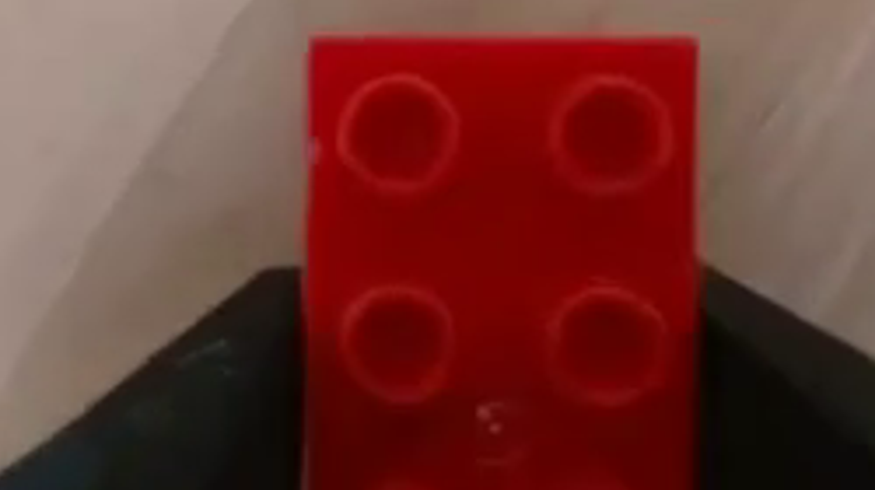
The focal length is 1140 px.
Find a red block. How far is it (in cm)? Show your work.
Position in the image: (498, 278)
Edge pixels: (309, 395), (691, 395)
Size in the image = 691 - 309 = 382 px
True size: about 3.0 cm
Distance = focal length * true size / size in the image = 1140 * 3.0 / 382 = 9.0 cm
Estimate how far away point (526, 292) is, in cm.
8.9
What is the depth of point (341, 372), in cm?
9.0
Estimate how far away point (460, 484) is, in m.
0.090
